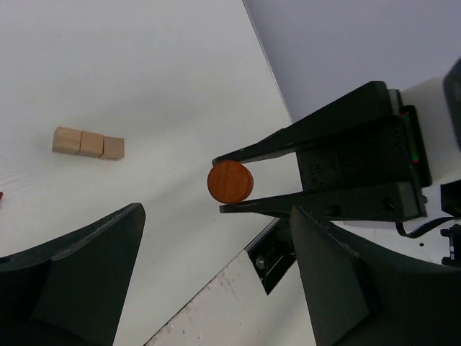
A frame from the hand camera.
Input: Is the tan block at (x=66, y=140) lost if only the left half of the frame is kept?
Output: no
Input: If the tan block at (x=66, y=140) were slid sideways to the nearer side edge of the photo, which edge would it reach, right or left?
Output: left
